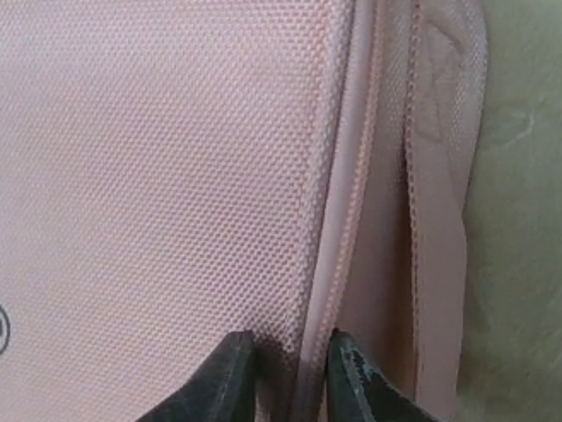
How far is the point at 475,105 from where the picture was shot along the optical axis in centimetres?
19.6

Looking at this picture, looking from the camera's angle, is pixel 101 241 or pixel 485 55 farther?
pixel 485 55

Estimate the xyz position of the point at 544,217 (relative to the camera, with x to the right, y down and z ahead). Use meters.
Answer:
(0.078, 0.002, 0.198)

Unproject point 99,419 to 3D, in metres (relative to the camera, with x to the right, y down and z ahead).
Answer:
(-0.044, 0.051, 0.161)

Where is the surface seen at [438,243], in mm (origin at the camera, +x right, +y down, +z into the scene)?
(40, 8, 169)

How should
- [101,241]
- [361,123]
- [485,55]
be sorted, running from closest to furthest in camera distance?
[361,123] → [101,241] → [485,55]

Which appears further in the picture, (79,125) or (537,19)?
(537,19)

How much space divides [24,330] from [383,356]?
0.092 metres

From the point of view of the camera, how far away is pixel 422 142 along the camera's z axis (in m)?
0.158

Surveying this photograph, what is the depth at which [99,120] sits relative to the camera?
0.160m

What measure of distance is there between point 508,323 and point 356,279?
0.083 meters

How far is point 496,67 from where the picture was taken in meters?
0.208

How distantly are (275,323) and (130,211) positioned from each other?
0.045m

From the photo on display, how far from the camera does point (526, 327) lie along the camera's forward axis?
19.8 centimetres

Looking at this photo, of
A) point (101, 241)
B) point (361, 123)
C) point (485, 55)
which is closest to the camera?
point (361, 123)

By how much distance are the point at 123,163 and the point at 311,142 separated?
1.91 inches

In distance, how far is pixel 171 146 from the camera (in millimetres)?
149

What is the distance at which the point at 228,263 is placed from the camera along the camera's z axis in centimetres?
14.1

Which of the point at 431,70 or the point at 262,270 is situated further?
the point at 431,70

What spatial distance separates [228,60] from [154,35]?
21 mm

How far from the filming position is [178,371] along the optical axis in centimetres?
15.0

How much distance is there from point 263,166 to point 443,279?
6.5 cm

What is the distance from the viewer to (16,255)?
17.4 cm
